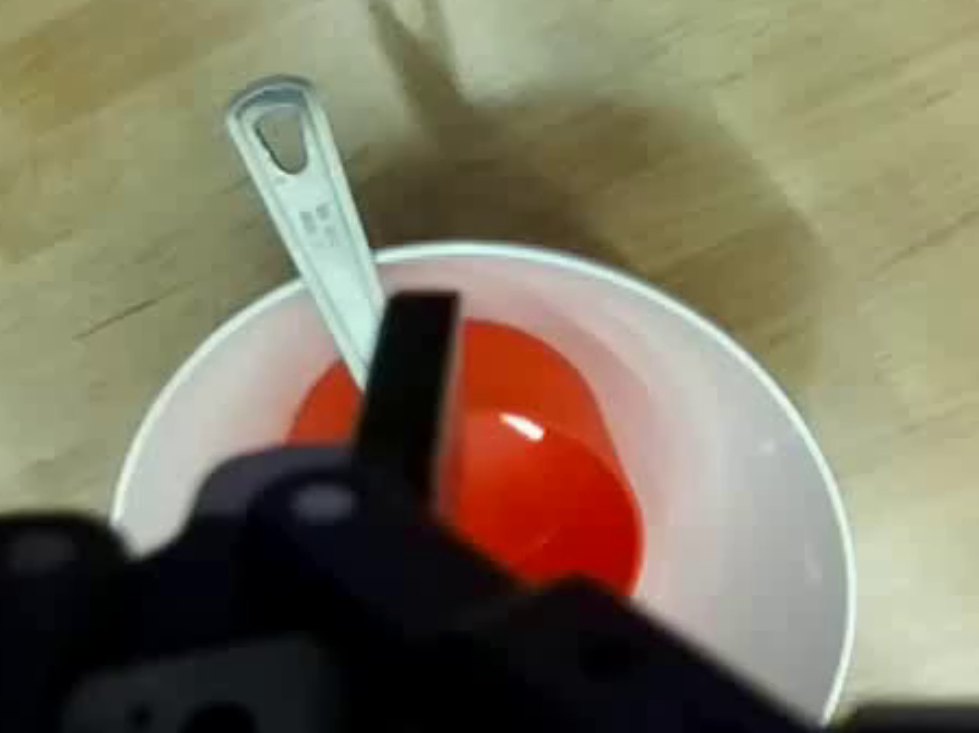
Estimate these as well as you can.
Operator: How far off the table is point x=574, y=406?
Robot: 2.2 cm
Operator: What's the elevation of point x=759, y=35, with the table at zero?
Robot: 0.0 cm
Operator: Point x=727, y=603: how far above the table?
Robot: 3.6 cm
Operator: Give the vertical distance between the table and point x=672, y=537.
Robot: 1.9 cm
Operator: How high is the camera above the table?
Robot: 40.6 cm
